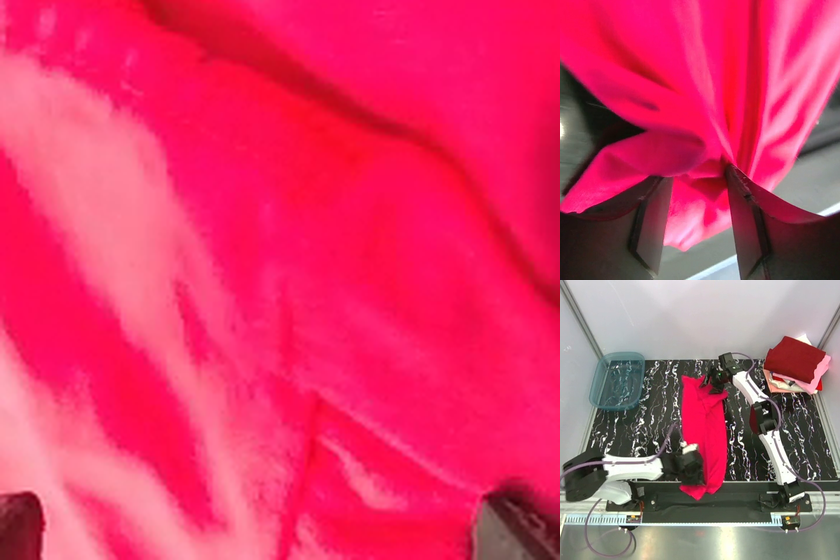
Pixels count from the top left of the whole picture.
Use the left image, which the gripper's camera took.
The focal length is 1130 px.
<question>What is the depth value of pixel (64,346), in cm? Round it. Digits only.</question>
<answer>17</answer>
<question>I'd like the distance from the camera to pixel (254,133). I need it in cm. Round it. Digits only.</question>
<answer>14</answer>
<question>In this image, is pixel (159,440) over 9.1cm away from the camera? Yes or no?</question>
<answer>Yes.</answer>
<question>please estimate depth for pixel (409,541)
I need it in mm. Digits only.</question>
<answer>144</answer>
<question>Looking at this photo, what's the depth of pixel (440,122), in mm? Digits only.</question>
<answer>127</answer>
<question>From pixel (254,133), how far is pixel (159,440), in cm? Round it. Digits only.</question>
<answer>5</answer>
